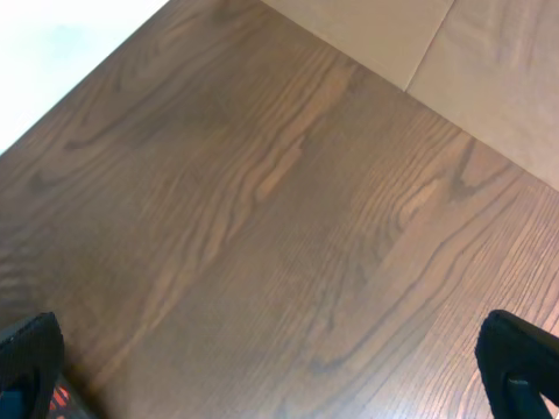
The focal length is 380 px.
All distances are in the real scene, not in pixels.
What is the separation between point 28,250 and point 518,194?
0.70 meters

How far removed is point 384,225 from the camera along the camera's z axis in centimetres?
52.9

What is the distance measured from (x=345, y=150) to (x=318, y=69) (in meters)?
0.15

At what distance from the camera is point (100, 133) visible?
1.866 ft

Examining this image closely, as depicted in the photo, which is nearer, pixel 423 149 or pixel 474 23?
pixel 423 149

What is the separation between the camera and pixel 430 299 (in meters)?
0.50

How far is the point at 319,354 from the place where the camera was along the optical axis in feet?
1.58

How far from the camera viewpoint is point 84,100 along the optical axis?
58.4 cm

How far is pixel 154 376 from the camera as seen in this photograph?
47.3cm

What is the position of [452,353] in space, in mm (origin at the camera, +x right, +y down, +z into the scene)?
(220, 183, 482)

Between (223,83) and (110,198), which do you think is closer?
(110,198)

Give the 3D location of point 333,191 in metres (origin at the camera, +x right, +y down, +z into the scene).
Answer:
(0.077, -0.026, 0.542)

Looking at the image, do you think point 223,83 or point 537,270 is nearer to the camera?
point 537,270

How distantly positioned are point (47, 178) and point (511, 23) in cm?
76.5

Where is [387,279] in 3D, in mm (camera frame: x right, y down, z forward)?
(144, 94, 508)

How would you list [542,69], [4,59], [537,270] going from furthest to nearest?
1. [542,69]
2. [537,270]
3. [4,59]

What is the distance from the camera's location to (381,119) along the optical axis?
574 mm

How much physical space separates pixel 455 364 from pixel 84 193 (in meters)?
0.56

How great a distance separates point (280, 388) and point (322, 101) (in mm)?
410

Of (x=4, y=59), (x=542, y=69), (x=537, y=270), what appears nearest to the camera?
(x=4, y=59)

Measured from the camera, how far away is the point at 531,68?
1.933 ft

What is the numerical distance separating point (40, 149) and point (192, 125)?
0.23 metres

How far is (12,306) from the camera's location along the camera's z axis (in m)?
0.50
